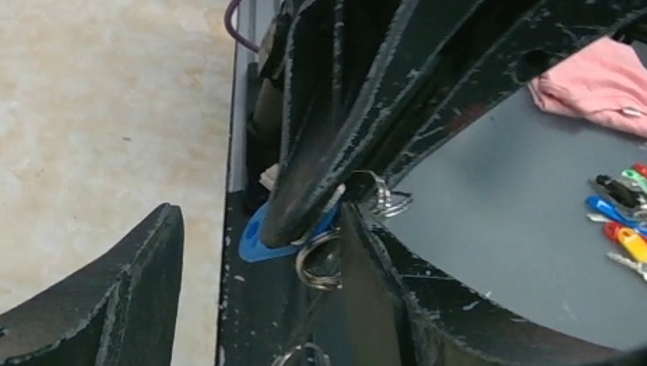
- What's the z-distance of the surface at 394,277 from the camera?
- The surface at 394,277 is at a depth of 4.0 inches.
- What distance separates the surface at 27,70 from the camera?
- The image puts the surface at 27,70 at a depth of 19.6 inches.
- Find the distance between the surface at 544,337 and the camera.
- The image puts the surface at 544,337 at a depth of 3.1 inches.
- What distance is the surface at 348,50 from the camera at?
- The depth of the surface at 348,50 is 6.9 inches.
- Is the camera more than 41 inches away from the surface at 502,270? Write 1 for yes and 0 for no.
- 0
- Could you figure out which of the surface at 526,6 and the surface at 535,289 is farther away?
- In terms of distance to the camera, between the surface at 526,6 and the surface at 535,289 the larger belongs to the surface at 535,289.
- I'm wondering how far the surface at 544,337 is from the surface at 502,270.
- The surface at 502,270 and the surface at 544,337 are 18.3 inches apart.
